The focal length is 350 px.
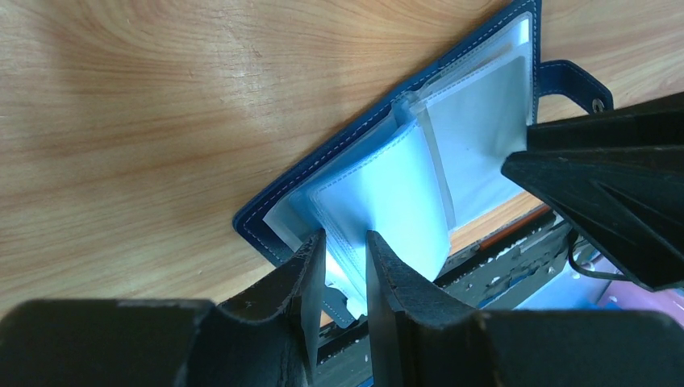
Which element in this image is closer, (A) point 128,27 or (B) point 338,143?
(A) point 128,27

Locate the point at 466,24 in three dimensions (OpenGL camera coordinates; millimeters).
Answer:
(49, 71, -143)

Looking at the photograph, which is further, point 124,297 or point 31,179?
point 124,297

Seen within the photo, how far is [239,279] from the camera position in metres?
0.142

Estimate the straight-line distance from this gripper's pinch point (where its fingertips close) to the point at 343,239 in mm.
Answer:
1

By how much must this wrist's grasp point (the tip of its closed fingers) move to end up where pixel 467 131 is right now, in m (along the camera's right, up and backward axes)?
(0.056, 0.047, -0.009)

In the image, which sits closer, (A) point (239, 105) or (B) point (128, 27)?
(B) point (128, 27)

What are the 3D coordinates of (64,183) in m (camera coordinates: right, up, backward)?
(-0.075, 0.004, -0.091)

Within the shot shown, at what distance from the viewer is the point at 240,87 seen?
10.5 centimetres

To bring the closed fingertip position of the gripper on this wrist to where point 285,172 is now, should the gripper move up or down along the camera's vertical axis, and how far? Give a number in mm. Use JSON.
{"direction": "up", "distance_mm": 26}

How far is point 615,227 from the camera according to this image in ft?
0.493

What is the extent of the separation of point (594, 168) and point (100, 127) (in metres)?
0.167

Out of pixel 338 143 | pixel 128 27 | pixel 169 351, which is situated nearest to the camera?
pixel 169 351

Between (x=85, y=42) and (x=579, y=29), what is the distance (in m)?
0.228

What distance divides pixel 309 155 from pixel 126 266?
7.1 cm

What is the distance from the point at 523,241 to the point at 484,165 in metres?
0.166

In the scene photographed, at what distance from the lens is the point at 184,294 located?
13.0 cm

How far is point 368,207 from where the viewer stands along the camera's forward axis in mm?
146

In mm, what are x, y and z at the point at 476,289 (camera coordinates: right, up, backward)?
(111, -80, -301)

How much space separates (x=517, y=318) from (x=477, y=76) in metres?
0.136

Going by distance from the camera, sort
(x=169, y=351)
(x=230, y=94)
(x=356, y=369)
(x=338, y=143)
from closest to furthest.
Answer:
(x=169, y=351), (x=230, y=94), (x=338, y=143), (x=356, y=369)

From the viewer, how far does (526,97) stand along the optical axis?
16.9 cm

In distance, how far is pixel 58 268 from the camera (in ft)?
0.330

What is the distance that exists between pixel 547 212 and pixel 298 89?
0.303 metres

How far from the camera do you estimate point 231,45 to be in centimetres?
9.8

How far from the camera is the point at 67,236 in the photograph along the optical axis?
0.321ft

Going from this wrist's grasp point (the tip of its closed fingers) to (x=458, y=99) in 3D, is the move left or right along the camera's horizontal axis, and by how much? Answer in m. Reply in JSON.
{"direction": "right", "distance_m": 0.048}
